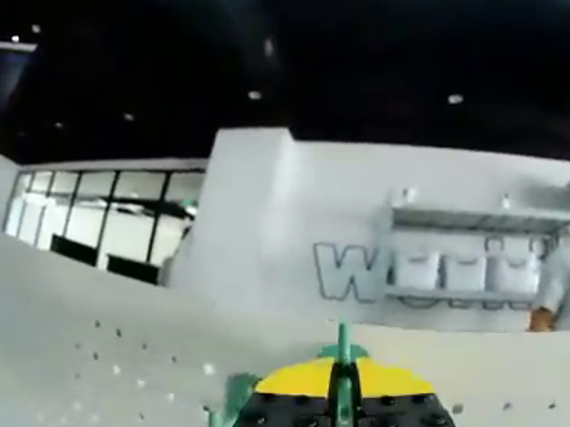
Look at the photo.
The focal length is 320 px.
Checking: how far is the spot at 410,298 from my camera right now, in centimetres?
Approximately 215.2 centimetres.
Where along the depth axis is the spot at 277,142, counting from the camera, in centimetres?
290.8 centimetres, roughly.
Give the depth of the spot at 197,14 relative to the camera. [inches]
Around 73.1 inches.
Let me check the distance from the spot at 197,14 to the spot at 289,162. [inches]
I'd say 61.1 inches.
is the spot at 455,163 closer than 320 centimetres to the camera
Yes.
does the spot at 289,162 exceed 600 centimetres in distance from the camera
No.
